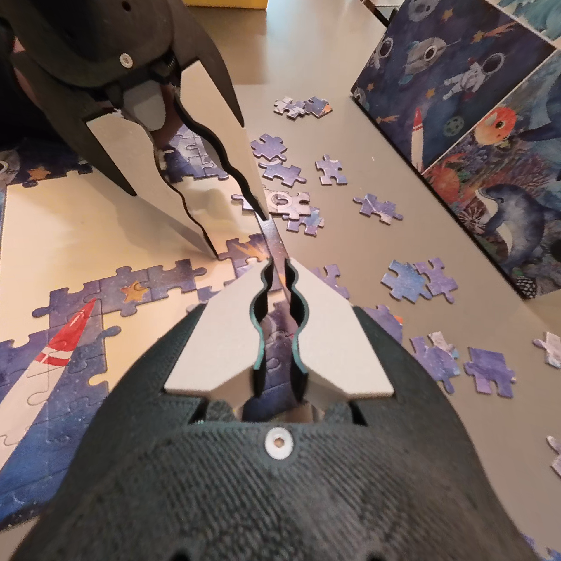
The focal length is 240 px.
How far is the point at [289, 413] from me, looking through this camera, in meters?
About 0.150 m.

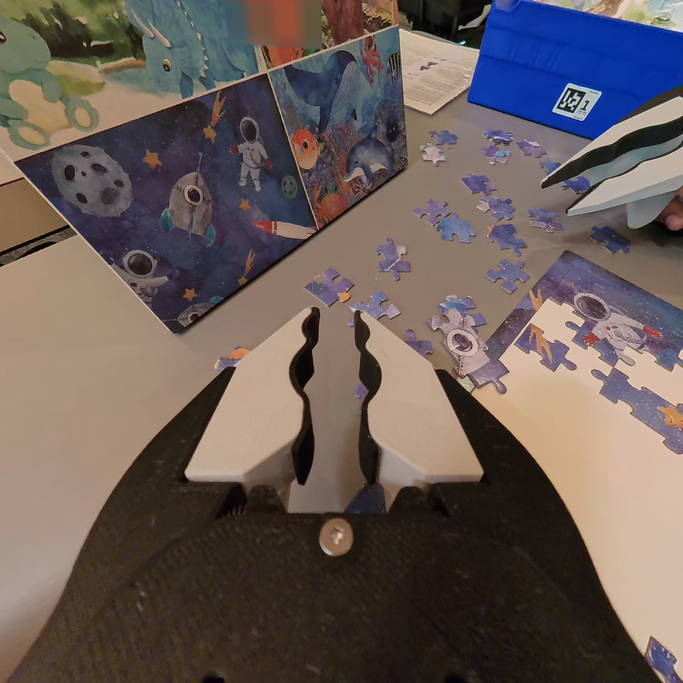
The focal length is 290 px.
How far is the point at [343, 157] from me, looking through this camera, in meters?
About 0.256 m.

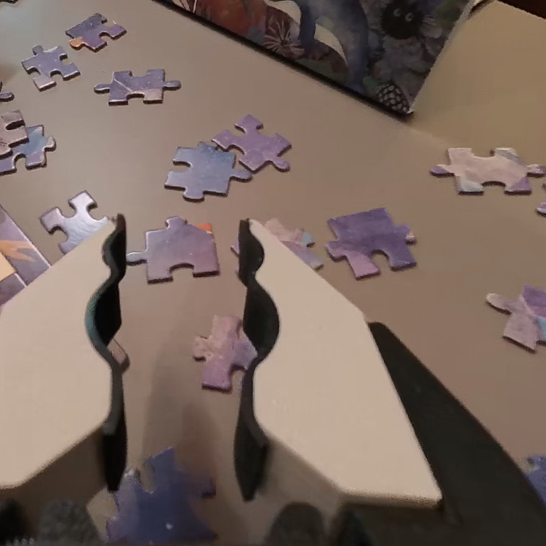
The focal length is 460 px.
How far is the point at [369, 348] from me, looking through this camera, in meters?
About 0.092 m.

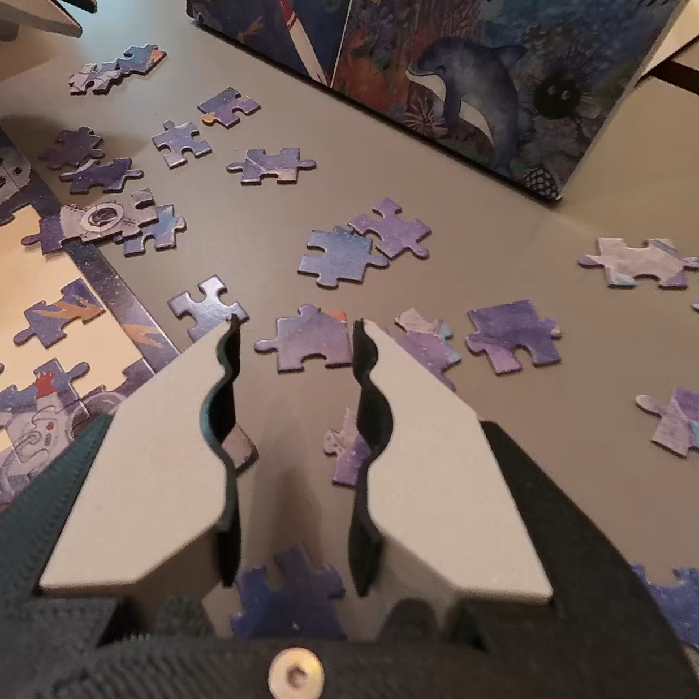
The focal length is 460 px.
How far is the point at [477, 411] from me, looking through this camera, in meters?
About 0.185 m.

